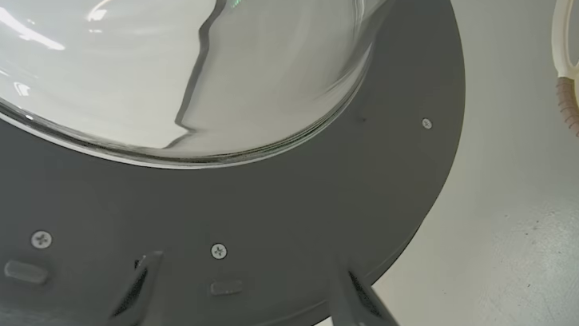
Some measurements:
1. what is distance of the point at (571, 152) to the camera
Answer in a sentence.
The camera is 0.477 meters from the point at (571, 152).
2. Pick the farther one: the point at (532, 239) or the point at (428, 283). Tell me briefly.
Looks like the point at (428, 283).
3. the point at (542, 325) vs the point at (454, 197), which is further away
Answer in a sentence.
The more distant is the point at (454, 197).
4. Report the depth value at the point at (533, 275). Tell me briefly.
Somewhere near 0.481 meters.
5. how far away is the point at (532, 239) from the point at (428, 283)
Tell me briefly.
0.167 meters or so.
